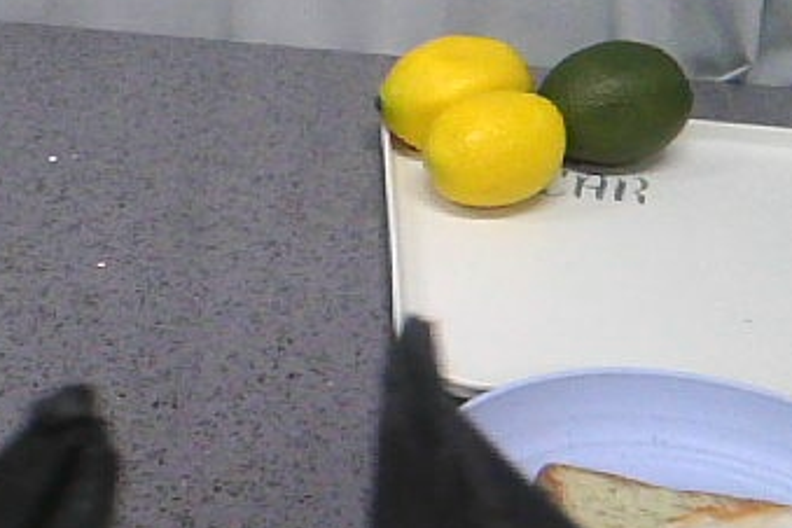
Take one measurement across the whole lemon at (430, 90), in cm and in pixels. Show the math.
Physical span: about 7.9 cm
Edge pixels: (381, 116), (513, 47)
Span in pixels = sqrt((513 - 381)^2 + (116 - 47)^2) = 149 px
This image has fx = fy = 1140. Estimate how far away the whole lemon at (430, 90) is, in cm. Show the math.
Depth = focal length * physical span / span in pixels = 1140 * 7.9 / 149 = 60.4 cm
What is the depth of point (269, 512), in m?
0.396
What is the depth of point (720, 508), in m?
0.372
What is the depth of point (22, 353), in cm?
46.1
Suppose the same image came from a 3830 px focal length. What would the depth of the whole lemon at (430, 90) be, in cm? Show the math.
Depth = focal length * physical span / span in pixels = 3830 * 7.9 / 149 = 203.1 cm
